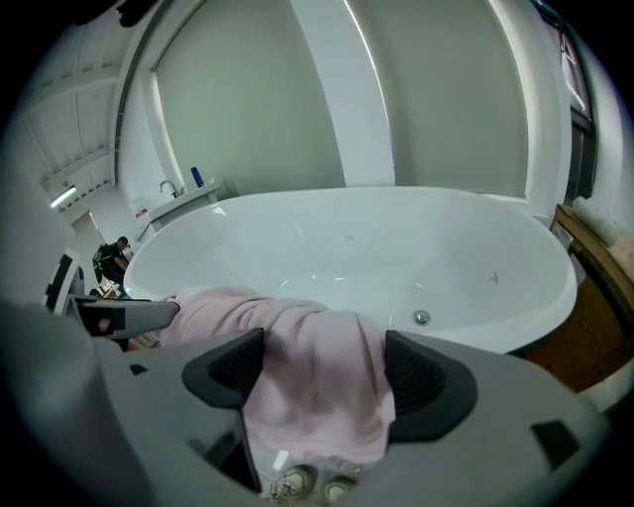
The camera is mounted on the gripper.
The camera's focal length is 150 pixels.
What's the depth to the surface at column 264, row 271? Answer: Roughly 79.2 cm from the viewpoint.
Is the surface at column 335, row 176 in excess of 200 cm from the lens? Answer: No.
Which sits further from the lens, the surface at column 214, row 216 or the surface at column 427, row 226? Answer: Probably the surface at column 214, row 216.
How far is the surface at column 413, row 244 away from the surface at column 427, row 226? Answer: About 9.6 cm, straight-line.
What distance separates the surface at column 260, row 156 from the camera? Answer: Close to 78.4 cm.
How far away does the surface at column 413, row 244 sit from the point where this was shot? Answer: Roughly 58.2 cm.
